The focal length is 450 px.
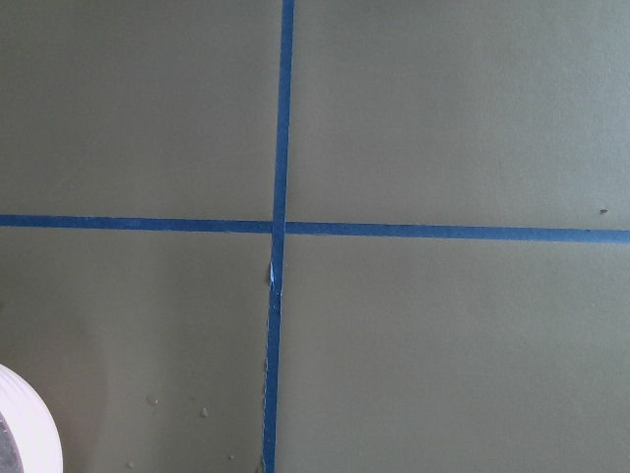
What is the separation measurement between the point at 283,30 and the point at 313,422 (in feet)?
1.067

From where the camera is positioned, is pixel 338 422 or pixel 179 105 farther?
pixel 179 105

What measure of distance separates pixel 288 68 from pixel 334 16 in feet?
0.196

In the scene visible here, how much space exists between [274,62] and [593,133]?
27.0 centimetres

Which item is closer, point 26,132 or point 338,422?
point 338,422

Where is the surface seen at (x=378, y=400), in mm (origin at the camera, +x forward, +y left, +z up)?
(357, -49, -130)

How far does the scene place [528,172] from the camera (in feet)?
1.214

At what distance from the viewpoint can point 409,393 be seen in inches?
14.05

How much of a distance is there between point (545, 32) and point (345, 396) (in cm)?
34.3

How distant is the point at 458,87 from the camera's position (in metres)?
0.379

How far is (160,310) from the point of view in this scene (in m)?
0.371

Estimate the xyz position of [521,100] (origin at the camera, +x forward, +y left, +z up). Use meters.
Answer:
(0.376, -0.169, 0.112)

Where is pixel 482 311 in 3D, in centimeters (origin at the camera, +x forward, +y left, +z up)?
(36.1, -13.2, -6.1)

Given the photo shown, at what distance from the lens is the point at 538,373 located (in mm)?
354

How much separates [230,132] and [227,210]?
6.6 cm

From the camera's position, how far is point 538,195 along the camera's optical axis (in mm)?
368

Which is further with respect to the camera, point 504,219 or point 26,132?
point 26,132

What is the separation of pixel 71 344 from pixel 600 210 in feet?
1.452

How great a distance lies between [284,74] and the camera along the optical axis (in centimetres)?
38.6

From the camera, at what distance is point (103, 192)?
38.3 centimetres

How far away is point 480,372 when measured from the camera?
0.356 meters
